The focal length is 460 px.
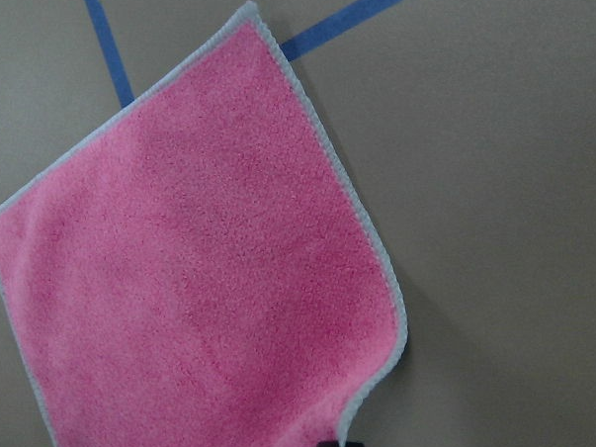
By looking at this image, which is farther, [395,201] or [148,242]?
[148,242]

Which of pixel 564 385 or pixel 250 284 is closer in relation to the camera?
pixel 564 385

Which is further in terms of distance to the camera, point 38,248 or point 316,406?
point 38,248

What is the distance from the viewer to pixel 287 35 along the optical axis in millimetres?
219

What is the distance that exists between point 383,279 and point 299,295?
41 millimetres

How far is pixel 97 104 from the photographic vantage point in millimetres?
265

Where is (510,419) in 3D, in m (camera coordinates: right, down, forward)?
(0.089, 0.082, 0.190)

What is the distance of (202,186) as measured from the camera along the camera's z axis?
240 millimetres

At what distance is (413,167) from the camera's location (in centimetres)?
20.1

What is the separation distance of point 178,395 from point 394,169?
165mm

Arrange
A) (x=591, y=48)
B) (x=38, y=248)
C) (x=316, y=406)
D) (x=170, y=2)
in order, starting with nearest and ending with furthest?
(x=591, y=48) → (x=316, y=406) → (x=170, y=2) → (x=38, y=248)

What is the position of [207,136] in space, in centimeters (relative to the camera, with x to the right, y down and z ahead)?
(-4.7, -4.5, 23.6)

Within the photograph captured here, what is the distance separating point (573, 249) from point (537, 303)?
0.03 metres

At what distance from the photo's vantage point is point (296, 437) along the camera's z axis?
0.636 feet

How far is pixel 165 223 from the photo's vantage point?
250 millimetres

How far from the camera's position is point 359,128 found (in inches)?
8.22

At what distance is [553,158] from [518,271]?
0.05 m

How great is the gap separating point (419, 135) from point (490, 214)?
0.04 m

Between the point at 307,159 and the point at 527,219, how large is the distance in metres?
0.10

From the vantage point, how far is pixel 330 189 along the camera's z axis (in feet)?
0.70

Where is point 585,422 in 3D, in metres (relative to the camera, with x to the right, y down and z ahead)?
(0.115, 0.079, 0.180)

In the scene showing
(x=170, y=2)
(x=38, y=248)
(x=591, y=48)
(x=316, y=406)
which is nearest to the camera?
(x=591, y=48)

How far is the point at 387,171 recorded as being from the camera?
0.20 metres
